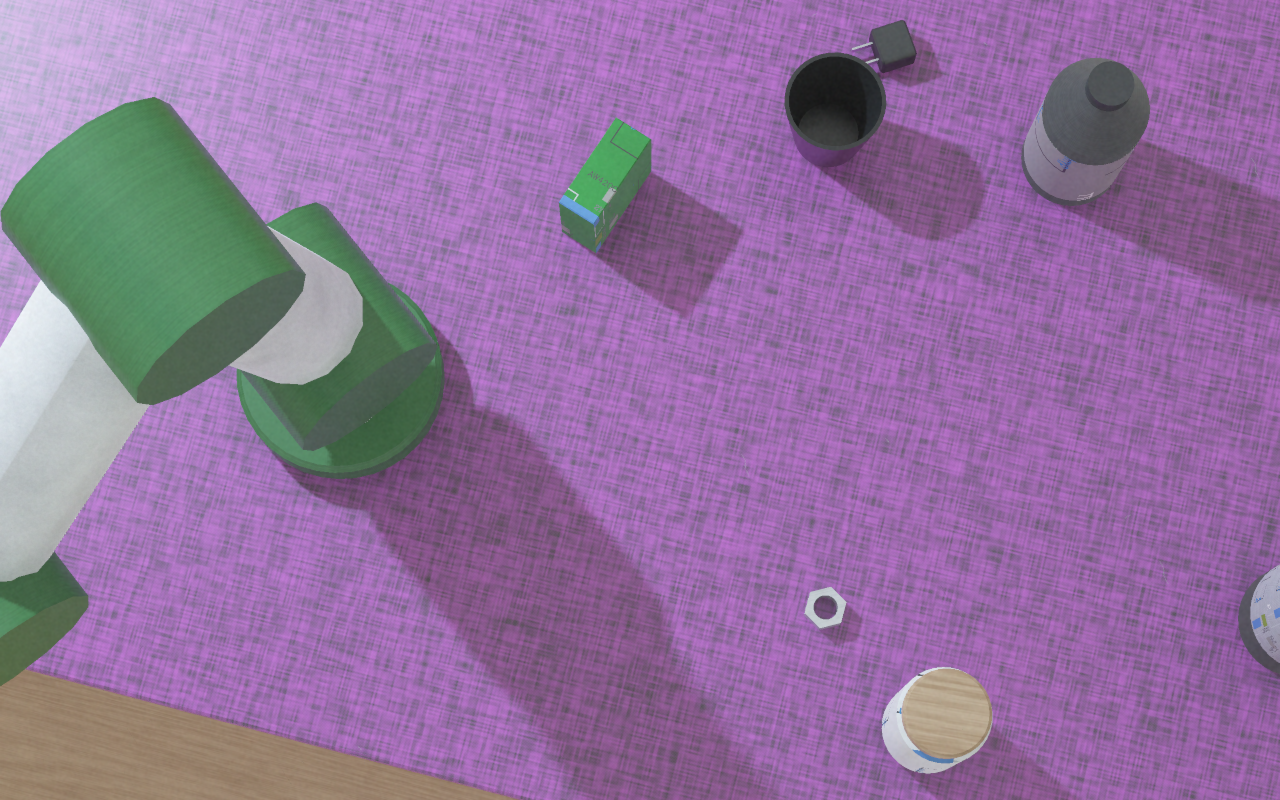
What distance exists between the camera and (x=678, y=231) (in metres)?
1.969

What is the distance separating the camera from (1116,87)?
1.802m

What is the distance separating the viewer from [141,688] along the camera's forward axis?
6.265 ft

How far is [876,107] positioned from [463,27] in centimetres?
30.7

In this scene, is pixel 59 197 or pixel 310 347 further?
pixel 310 347

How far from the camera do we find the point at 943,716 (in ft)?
5.790

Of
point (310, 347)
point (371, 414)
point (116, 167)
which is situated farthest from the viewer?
point (371, 414)

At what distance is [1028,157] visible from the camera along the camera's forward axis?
1947 mm

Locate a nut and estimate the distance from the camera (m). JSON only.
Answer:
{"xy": [834, 598], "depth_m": 1.906}

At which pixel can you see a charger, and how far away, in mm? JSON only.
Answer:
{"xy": [890, 46], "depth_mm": 1970}

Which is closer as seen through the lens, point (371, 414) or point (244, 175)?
point (371, 414)

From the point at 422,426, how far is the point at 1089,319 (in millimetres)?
474

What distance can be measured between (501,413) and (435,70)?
255 mm

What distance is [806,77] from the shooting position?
192.6 cm

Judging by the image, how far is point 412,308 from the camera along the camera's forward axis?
192.3 centimetres

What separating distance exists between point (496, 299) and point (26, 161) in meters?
0.350

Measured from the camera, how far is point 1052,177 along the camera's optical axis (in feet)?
6.307

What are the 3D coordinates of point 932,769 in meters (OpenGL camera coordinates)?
(0.194, -0.245, -1.847)

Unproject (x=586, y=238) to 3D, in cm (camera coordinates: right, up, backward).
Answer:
(-3.7, 11.3, -193.9)
